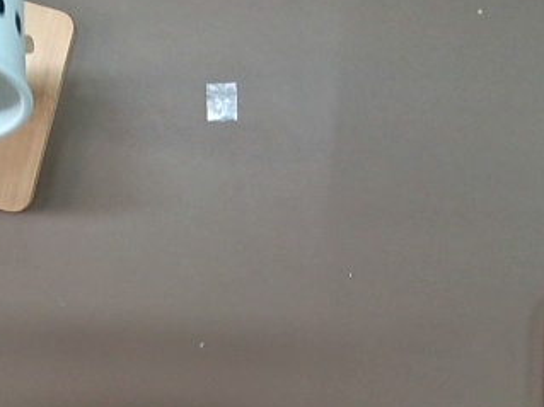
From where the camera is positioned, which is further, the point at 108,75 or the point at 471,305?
the point at 471,305

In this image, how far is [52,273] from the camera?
0.511 m

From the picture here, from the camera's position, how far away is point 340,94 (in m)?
0.550

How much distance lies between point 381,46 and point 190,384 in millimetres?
312

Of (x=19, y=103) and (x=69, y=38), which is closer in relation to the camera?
(x=19, y=103)

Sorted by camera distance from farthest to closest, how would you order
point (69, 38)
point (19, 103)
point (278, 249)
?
point (278, 249)
point (69, 38)
point (19, 103)

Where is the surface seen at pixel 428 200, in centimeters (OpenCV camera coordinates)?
(12.4, -0.2, 56.2)

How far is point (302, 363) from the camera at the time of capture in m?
0.545

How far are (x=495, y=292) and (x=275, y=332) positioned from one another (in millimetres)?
185

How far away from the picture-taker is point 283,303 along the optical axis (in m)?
0.543

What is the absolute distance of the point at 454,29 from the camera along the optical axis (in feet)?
1.854

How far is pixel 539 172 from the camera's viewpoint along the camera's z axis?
0.578 m

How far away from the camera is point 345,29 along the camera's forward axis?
550 mm

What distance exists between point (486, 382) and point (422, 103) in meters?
0.237

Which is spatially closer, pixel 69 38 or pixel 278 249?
pixel 69 38

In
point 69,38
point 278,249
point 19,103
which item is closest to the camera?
point 19,103

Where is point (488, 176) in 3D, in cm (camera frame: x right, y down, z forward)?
(17.2, -2.1, 57.1)

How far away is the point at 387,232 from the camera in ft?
1.827

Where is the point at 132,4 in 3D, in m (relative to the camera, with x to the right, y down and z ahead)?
(-0.111, -0.156, 0.522)

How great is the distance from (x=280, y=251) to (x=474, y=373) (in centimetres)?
19.4

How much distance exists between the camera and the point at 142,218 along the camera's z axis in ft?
1.717

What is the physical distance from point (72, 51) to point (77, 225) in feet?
0.450

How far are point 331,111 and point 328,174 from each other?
1.97 inches
